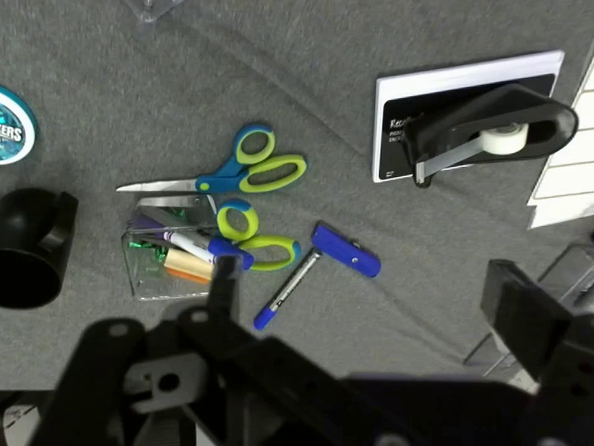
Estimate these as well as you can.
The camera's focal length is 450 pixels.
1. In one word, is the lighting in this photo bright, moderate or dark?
Moderate
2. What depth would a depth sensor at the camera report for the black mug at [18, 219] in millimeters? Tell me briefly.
Close to 426 millimeters.
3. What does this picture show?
A black robotic gripper is above a grey cloth surface scattered with stationery, including scissors, a tape dispenser and a clear box of supplies, along with a black mug.
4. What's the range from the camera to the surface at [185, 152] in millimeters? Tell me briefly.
Roughly 480 millimeters.
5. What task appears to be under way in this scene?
The robot seems to be sorting or picking up office supplies.
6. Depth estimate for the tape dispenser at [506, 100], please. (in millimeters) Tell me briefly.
452 millimeters, roughly.
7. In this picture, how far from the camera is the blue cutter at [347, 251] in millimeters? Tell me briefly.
That's 599 millimeters.
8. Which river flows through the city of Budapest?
The Danube
